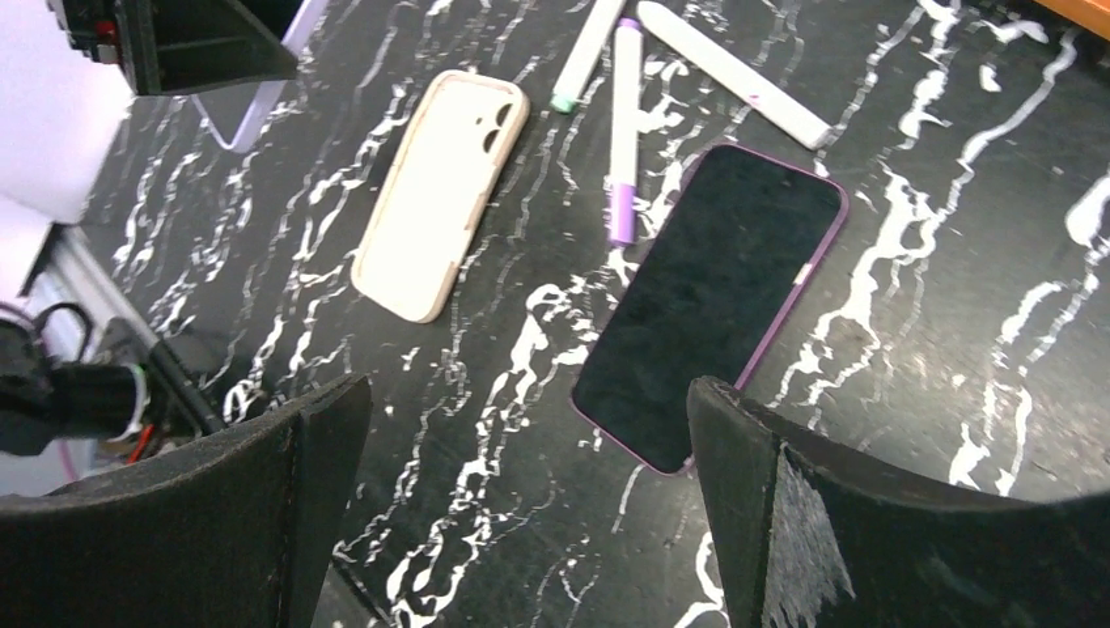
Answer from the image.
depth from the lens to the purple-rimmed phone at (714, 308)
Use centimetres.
25.4

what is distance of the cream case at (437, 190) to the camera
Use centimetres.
35.0

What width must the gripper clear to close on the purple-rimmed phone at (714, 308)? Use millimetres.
69

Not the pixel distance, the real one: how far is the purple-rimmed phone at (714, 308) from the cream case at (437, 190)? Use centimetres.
18.8

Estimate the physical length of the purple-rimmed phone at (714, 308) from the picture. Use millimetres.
145

